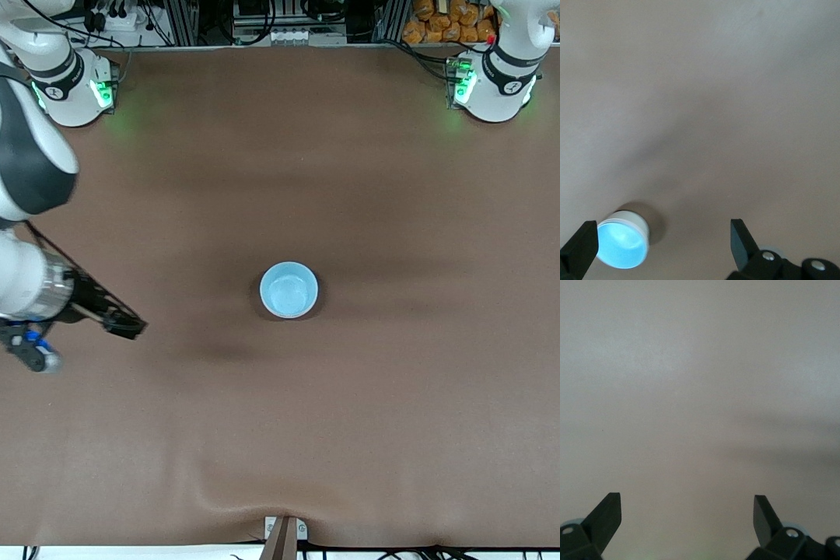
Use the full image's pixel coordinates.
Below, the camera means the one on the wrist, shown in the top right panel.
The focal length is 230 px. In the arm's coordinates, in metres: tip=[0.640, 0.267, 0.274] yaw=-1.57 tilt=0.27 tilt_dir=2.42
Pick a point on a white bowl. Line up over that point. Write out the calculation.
White bowl: at (633, 220)
Going straight down, the gripper lands at: (698, 126)
Offset right in the image ≈ -0.119 m
Offset up in the image ≈ -0.177 m
Image right, in the arm's axes = (cos(yaw), sin(yaw)) = (cos(-1.57), sin(-1.57)) = (0.001, -1.000)
Image up, in the arm's axes = (-sin(yaw), cos(yaw)) = (1.000, 0.001)
Move = offset right × image right + offset up × image up = -0.119 × (0.001, -1.000) + (-0.177) × (1.000, 0.001) = (-0.177, 0.119) m
New position = tip + move = (0.640, 0.267) + (-0.177, 0.119) = (0.463, 0.386) m
Distance to move = √((-0.177)² + 0.119²) = 0.213 m
Lined up before the move (within 0.02 m)? 0.213 ≥ 0.02, so no
